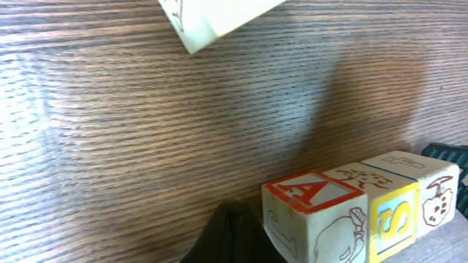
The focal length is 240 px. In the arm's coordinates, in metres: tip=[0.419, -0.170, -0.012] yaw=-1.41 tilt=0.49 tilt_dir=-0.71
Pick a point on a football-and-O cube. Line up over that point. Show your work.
Football-and-O cube: at (316, 223)
Where the gripper would land: (228, 210)
Error right in the image ≈ 0.020 m
Error up in the image ≈ 0.006 m, after correcting for the viewing angle (in raw pixels, the point is below the landing spot)
Image right, in the arm's axes = (cos(yaw), sin(yaw)) = (cos(-1.41), sin(-1.41)) = (0.160, -0.987)
Image up, in the arm's axes = (-sin(yaw), cos(yaw)) = (0.987, 0.160)
Move = error right × image right + error up × image up = 0.020 × (0.160, -0.987) + 0.006 × (0.987, 0.160) = (0.009, -0.019) m
New position = tip + move = (0.419, -0.170) + (0.009, -0.019) = (0.428, -0.189) m
Length of the move = √(0.009² + (-0.019)²) = 0.021 m
Lined up before the move (within 0.02 m)? 0.021 ≥ 0.02, so no
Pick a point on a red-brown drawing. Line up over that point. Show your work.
Red-brown drawing: at (436, 205)
Where the gripper would land: (228, 210)
Error right in the image ≈ 0.091 m
Error up in the image ≈ -0.001 m
Image right, in the arm's axes = (cos(yaw), sin(yaw)) = (cos(-1.41), sin(-1.41)) = (0.160, -0.987)
Image up, in the arm's axes = (-sin(yaw), cos(yaw)) = (0.987, 0.160)
Move = error right × image right + error up × image up = 0.091 × (0.160, -0.987) + (-0.001) × (0.987, 0.160) = (0.014, -0.090) m
New position = tip + move = (0.419, -0.170) + (0.014, -0.090) = (0.433, -0.260) m
Length of the move = √(0.014² + (-0.090)²) = 0.091 m
Lined up before the move (within 0.02 m)? 0.091 ≥ 0.02, so no
